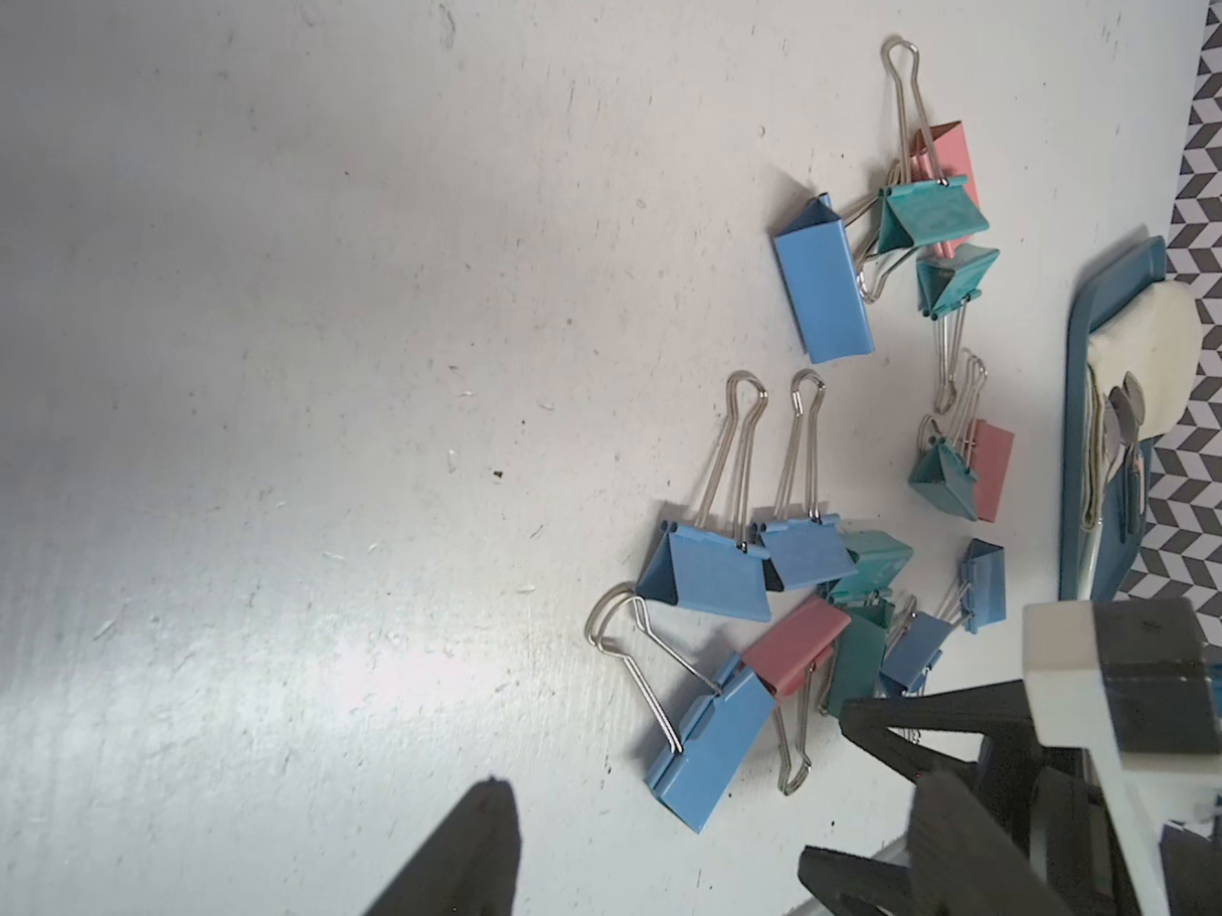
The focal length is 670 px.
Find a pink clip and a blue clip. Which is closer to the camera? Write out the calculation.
Pink clip: at (796, 643), depth ≈ 27.8 cm
Blue clip: at (816, 253), depth ≈ 24.3 cm
Comparison: 24.3 < 27.8
Answer: blue clip
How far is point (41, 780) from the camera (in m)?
0.122
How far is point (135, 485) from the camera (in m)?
0.127
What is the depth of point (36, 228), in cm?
11.3
